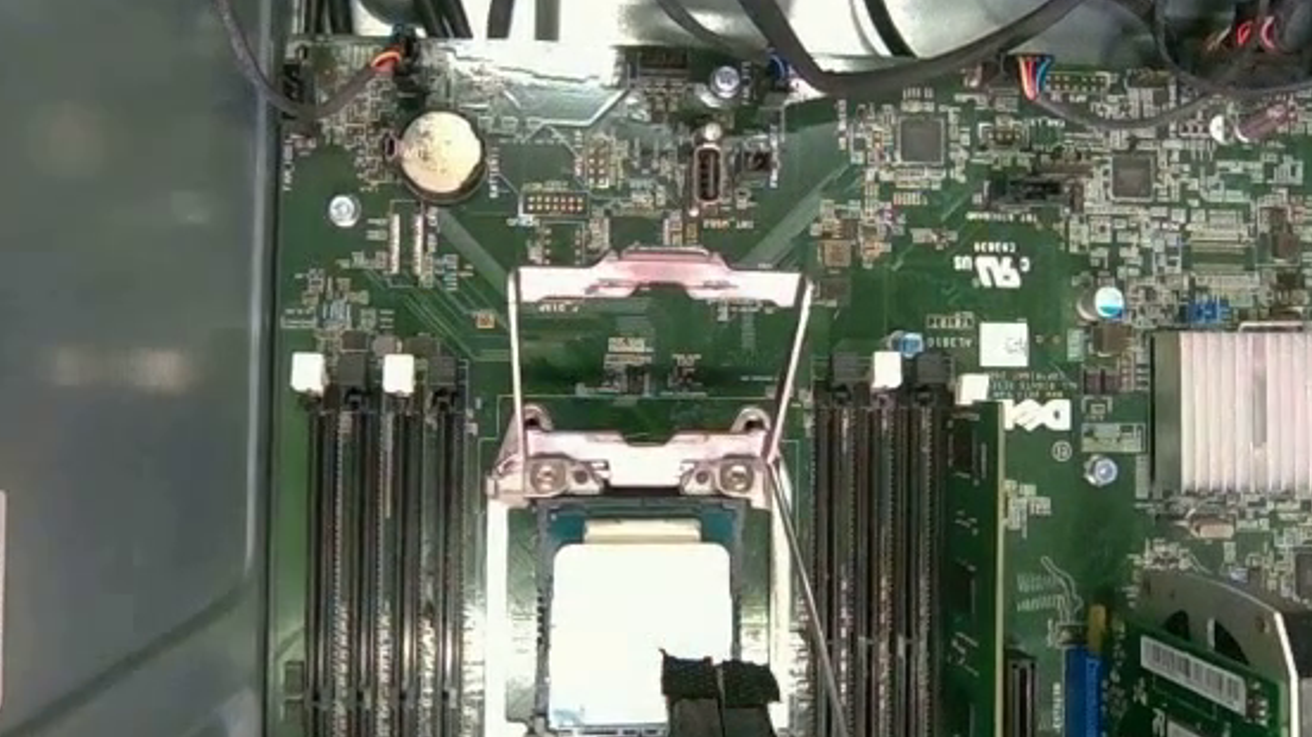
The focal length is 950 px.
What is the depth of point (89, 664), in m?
0.15
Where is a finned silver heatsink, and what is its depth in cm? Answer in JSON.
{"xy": [1249, 424], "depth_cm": 23.7}
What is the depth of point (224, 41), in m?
0.20
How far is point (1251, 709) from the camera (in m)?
0.18
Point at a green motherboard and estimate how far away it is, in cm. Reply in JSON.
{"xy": [963, 279], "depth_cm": 24.6}
